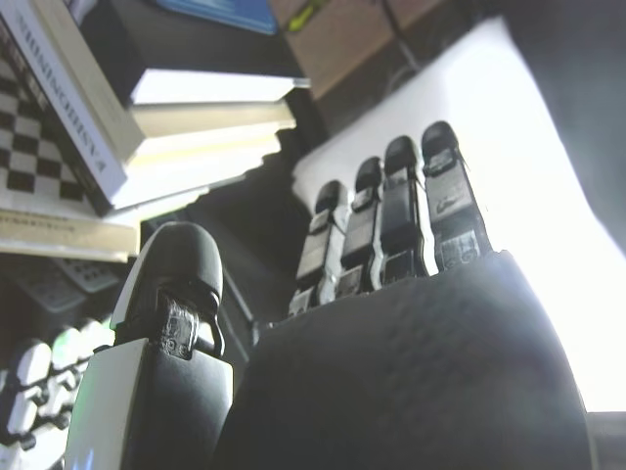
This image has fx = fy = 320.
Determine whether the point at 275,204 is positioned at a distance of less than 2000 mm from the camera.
yes

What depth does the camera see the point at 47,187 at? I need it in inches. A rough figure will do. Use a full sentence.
Seen from the camera, the point at 47,187 lies at a depth of 9 in.

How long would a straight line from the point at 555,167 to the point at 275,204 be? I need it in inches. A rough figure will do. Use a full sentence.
The distance separating the point at 555,167 and the point at 275,204 is roughly 32 in.

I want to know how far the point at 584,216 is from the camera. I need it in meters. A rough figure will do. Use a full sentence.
The z-distance from the camera to the point at 584,216 is 0.63 m.

